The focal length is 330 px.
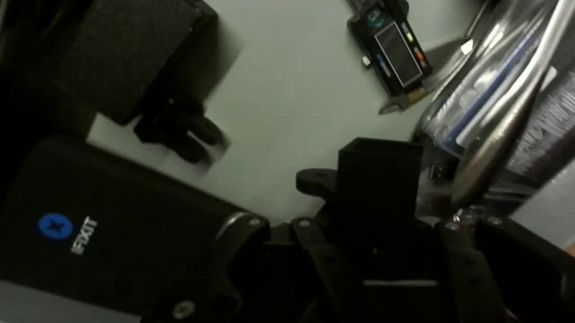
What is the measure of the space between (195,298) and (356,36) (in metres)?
0.184

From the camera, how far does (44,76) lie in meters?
0.215

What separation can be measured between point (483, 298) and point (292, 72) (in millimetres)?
180

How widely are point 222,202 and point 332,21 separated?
0.504 feet

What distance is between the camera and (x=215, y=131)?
9.17 inches

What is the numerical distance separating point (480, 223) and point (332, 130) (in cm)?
13.6

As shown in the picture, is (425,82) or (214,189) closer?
(425,82)

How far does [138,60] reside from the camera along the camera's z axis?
0.177 m

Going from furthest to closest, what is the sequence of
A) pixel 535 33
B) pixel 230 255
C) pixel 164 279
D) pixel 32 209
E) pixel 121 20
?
pixel 164 279 → pixel 32 209 → pixel 535 33 → pixel 121 20 → pixel 230 255

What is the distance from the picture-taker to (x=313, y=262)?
3.87 inches

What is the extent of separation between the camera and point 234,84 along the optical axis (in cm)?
22.6

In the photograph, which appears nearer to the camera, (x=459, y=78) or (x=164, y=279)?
(x=459, y=78)

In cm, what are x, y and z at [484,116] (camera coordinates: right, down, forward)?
(12.9, -3.1, 21.8)

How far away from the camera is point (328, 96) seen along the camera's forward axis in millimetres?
234

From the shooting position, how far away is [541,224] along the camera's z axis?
0.177m

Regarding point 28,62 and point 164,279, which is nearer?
point 28,62

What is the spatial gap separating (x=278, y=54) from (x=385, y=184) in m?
0.130

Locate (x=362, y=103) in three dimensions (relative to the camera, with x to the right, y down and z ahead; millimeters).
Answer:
(53, -43, 236)

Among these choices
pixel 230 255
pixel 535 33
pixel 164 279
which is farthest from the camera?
pixel 164 279

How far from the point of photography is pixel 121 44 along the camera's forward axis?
0.173 metres

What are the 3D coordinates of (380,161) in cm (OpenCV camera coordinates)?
(3.5, -0.1, 12.7)

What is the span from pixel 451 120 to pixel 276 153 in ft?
0.414

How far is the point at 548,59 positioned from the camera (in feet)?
0.658
